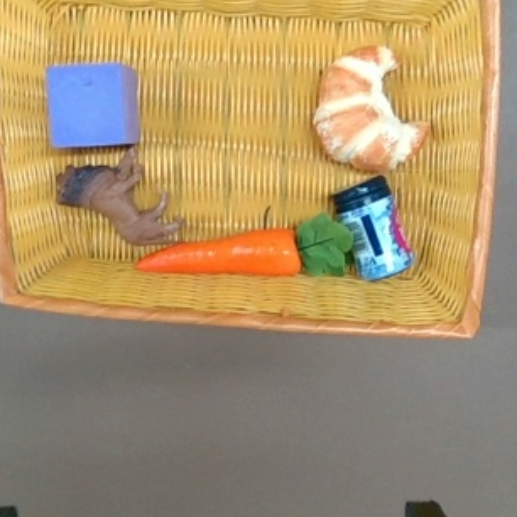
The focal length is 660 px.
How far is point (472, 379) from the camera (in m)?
0.59
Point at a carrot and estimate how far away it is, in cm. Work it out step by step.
Location: (257, 250)
Edges: (154, 251), (298, 251)
Span in pixels = 298 − 154 = 144 px
Actual span ≈ 12.6 cm
Distance from the camera = focal length × actual span / span in pixels = 660 × 12.6 / 144 = 57.8 cm
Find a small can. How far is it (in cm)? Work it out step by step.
Location: (365, 208)
Edges: (357, 185), (390, 276)
Span in pixels = √((390 − 357)² + (276 − 185)²) = 97 px
Actual span ≈ 7.8 cm
Distance from the camera = focal length × actual span / span in pixels = 660 × 7.8 / 97 = 53.1 cm
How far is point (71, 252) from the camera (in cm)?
59.1
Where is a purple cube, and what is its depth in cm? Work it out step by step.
Location: (92, 95)
Edges: (48, 107), (138, 103)
Span in pixels = √((138 − 48)² + (107 − 103)²) = 90 px
Actual span ≈ 7.0 cm
Distance from the camera = focal length × actual span / span in pixels = 660 × 7.0 / 90 = 51.3 cm
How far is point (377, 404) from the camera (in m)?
0.60
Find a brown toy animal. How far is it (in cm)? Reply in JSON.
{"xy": [98, 188], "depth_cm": 55.1}
